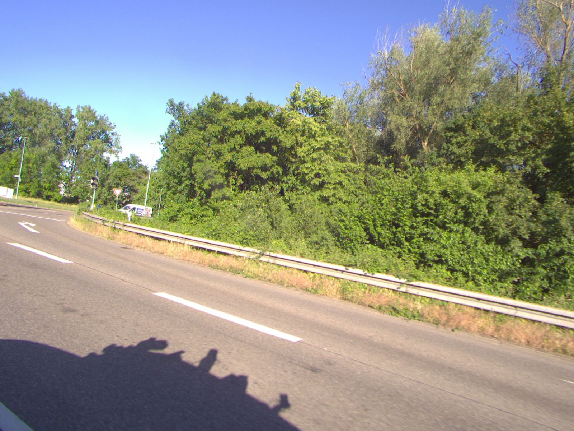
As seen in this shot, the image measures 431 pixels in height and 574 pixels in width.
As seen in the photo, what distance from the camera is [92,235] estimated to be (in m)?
16.1

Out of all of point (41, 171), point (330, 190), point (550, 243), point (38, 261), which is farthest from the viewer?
point (41, 171)

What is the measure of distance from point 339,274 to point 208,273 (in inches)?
148

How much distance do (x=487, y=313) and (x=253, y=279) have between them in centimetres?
579

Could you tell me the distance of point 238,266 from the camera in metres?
10.4

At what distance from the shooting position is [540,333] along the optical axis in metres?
6.52

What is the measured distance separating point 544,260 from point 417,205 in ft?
12.9

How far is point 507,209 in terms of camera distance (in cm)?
1150

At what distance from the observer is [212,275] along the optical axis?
10.0m

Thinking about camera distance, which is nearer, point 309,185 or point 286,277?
point 286,277

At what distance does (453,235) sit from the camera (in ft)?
36.4

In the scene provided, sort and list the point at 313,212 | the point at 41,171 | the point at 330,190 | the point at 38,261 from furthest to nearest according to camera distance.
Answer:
the point at 41,171, the point at 330,190, the point at 313,212, the point at 38,261

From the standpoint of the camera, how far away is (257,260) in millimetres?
10467

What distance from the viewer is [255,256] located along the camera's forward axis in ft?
34.3

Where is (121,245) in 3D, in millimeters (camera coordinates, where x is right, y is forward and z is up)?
(-6428, 13889, -1134)

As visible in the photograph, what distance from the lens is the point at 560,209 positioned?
10.4m

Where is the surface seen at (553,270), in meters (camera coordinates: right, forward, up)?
(7.85, 10.26, -1.56)

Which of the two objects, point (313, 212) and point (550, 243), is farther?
point (313, 212)

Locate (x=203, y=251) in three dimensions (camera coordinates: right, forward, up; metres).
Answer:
(-2.88, 12.31, -1.19)

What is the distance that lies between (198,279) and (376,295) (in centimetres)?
440

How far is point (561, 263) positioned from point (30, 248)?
1482 centimetres

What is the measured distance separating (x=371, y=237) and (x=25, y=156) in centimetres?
8842
